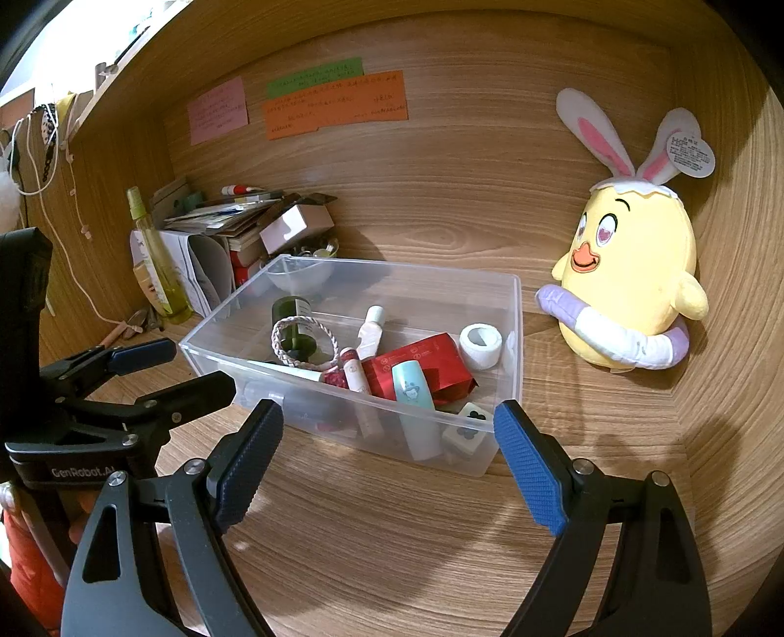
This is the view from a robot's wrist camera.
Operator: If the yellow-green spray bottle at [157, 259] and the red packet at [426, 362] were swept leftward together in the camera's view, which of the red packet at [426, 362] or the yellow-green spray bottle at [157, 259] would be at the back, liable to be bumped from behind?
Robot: The red packet
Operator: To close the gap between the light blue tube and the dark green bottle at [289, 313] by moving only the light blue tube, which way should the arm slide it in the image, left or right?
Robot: Left
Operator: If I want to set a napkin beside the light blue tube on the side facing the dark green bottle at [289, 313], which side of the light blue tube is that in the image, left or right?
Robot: Left
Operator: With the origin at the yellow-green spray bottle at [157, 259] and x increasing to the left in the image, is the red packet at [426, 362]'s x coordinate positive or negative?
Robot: Negative
